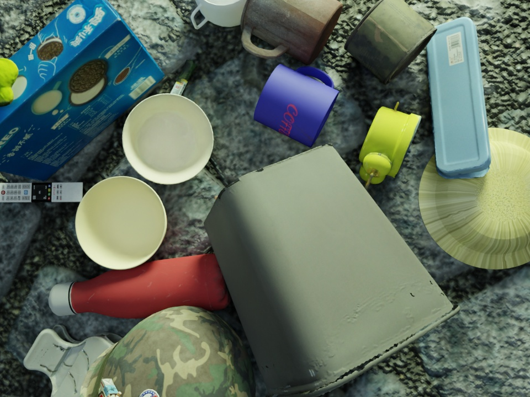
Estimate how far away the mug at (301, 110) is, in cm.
66.5
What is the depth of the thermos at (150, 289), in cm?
66.6
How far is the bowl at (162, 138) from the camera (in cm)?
67.2
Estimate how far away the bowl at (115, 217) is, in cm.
67.3
